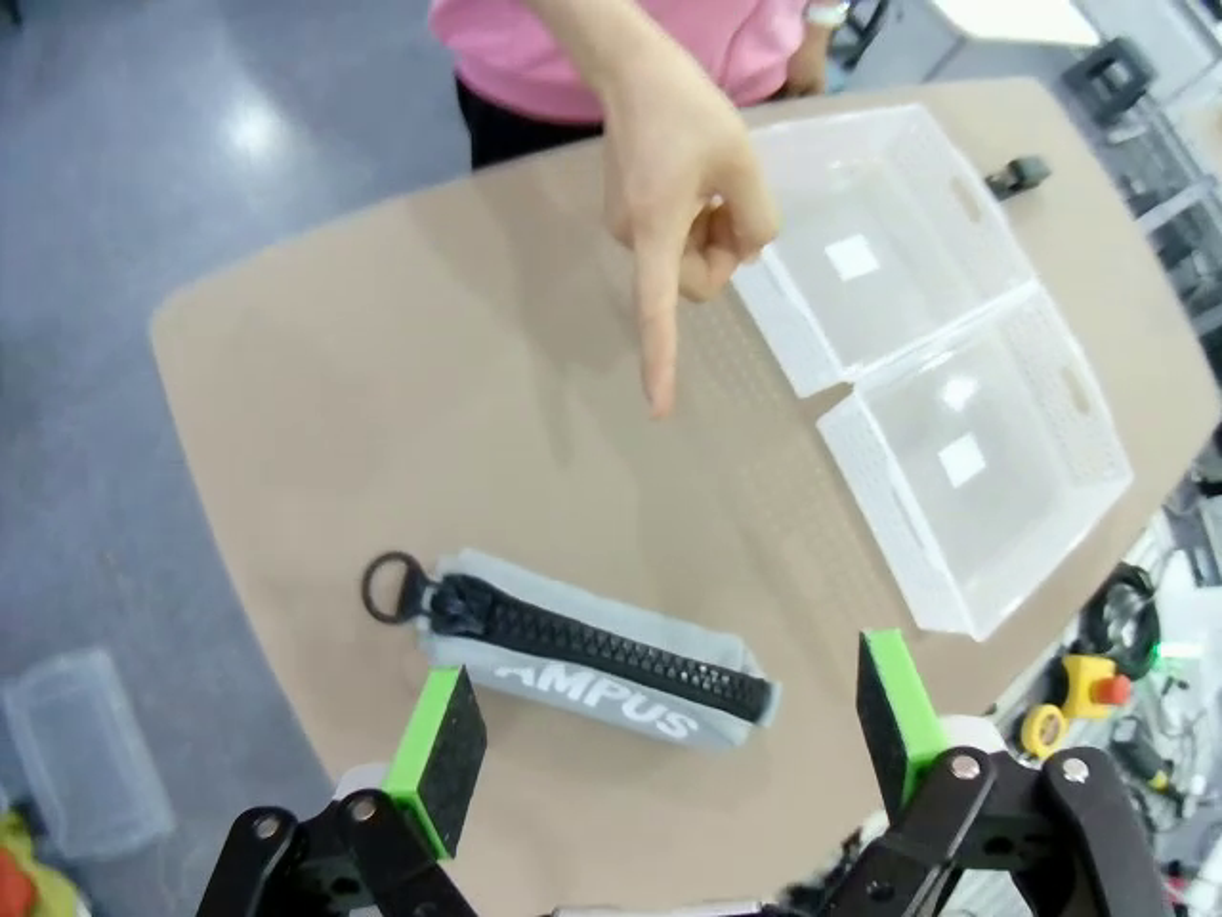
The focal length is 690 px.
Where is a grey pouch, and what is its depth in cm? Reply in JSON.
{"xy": [537, 639], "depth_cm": 35.0}
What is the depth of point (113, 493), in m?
1.17
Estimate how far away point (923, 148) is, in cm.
59.5
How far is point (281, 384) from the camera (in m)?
0.43
